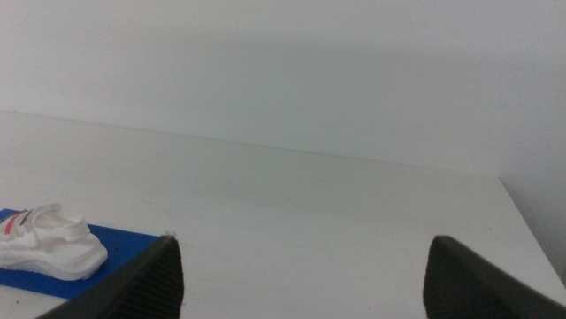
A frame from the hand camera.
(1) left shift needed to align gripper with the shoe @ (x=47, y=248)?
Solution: yes
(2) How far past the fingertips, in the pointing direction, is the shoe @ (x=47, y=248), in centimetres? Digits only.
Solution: 21.2
